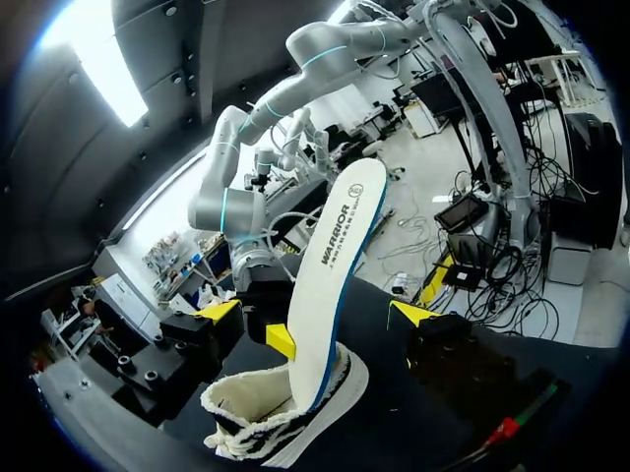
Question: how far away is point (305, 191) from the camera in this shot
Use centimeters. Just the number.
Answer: 150.7

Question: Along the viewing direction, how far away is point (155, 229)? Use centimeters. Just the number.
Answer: 358.9

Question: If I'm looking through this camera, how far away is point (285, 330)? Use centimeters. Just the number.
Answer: 19.9

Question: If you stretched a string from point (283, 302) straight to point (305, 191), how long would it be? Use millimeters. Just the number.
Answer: 1305

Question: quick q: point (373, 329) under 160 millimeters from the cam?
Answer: No

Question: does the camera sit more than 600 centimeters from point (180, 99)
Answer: No

